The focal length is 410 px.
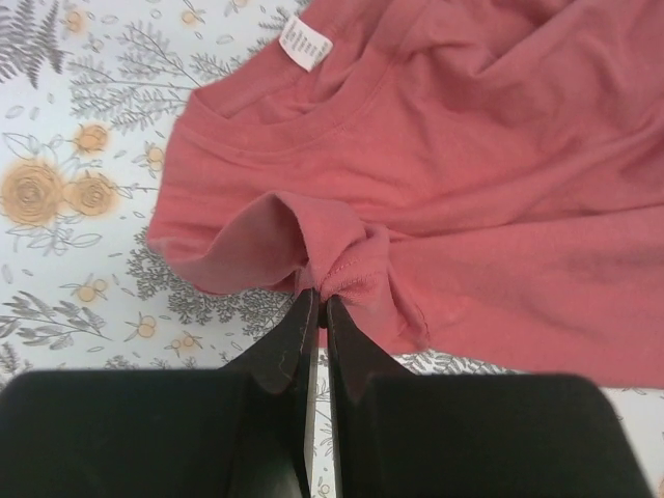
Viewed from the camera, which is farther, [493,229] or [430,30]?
[493,229]

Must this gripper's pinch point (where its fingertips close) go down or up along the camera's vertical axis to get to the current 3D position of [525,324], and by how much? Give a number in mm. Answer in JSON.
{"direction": "down", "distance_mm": 31}

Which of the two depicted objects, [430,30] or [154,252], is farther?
[154,252]

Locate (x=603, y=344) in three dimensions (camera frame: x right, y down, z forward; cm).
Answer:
(19.5, 6.4, 28.1)

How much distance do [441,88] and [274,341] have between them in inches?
8.95

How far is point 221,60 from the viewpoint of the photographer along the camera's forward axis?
0.914 feet

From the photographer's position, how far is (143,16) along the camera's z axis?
27.7 centimetres

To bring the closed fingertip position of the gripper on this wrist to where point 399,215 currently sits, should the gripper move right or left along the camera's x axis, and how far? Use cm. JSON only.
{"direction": "right", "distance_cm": 5.2}

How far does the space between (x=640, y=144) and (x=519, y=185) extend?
0.089 m

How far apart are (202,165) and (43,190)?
0.112 m

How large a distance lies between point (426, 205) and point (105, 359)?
0.798ft

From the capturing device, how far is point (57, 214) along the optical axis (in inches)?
10.86

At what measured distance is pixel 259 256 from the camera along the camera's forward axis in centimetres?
17.1

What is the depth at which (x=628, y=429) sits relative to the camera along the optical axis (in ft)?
0.943

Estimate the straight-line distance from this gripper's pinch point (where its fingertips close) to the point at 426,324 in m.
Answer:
0.142

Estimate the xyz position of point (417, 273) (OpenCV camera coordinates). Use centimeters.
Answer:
(6.3, 1.4, 27.2)

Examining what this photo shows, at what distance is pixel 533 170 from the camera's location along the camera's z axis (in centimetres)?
27.8

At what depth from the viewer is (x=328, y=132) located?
26.9 cm

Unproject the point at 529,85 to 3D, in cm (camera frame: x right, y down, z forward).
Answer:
(12.9, -10.4, 25.2)

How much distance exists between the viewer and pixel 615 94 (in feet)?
0.867

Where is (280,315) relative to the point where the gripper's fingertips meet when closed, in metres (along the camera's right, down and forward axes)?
(-0.028, 0.025, 0.131)

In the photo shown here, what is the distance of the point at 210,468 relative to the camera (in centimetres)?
2.9

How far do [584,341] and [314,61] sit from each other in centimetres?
26.8

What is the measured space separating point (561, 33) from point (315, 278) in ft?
0.742
